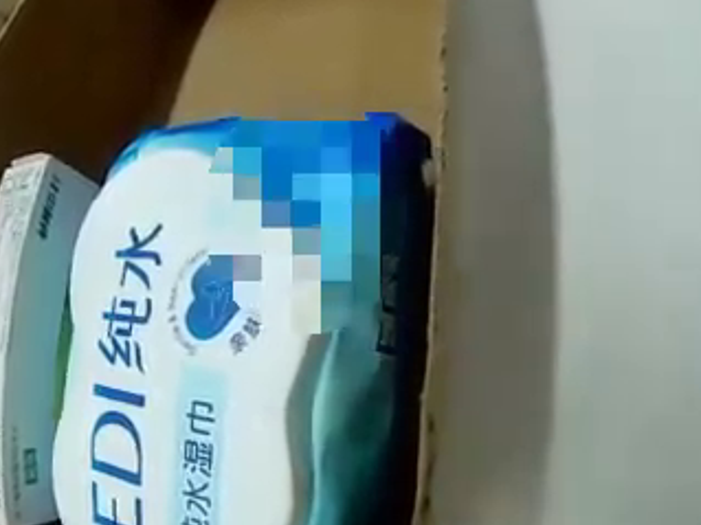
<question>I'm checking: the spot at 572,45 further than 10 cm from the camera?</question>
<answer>yes</answer>
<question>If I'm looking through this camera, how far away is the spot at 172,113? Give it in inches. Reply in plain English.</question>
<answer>Measured from the camera, the spot at 172,113 is 7.7 in away.</answer>
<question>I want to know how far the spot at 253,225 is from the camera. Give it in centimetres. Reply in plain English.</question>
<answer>The spot at 253,225 sits 9.5 cm from the camera.</answer>
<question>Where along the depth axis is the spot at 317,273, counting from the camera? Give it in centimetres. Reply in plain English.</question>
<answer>The camera sees the spot at 317,273 at a depth of 8.9 cm.</answer>
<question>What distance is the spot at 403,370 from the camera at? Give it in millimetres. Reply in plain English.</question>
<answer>The spot at 403,370 lies at roughly 106 mm from the camera.</answer>
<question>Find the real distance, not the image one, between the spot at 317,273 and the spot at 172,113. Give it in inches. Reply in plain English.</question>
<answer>The real-world distance between the spot at 317,273 and the spot at 172,113 is approximately 5.9 in.</answer>
